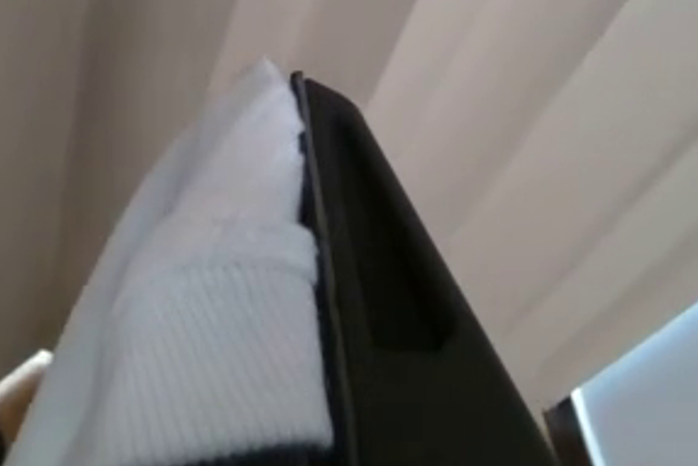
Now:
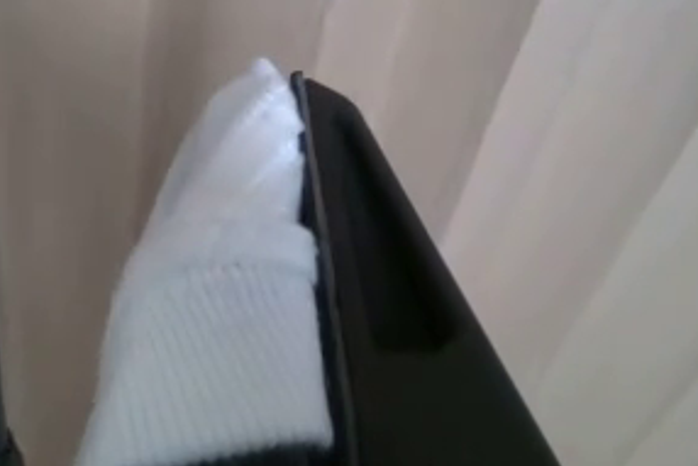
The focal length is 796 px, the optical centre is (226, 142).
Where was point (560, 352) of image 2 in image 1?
[469, 217]
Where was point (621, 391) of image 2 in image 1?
[520, 257]
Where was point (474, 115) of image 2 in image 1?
out of view
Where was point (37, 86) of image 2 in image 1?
out of view
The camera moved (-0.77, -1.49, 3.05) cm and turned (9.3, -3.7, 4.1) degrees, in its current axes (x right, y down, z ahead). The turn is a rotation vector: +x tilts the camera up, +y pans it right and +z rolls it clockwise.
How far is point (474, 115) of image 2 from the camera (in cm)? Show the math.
Same point in image 1: out of view, so can't triangulate
Estimated depth ~ 66.1 cm
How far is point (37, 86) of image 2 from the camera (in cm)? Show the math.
Same point in image 1: out of view, so can't triangulate
Estimated depth ~ 60.8 cm
